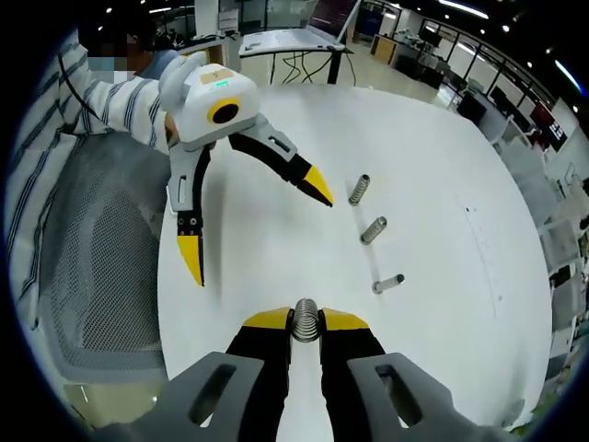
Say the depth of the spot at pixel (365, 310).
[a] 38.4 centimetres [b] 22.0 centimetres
b
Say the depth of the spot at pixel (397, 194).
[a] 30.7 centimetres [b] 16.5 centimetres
a
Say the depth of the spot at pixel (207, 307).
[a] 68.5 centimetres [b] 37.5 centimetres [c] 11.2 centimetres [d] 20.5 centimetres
d
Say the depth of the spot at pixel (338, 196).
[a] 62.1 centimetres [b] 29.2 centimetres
b
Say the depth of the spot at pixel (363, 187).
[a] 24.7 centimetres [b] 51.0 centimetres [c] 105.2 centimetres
a
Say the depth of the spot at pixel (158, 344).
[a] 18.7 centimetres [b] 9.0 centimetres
a
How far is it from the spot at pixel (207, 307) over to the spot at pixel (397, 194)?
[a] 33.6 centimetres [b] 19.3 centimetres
a
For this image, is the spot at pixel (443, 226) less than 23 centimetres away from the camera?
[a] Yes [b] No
b
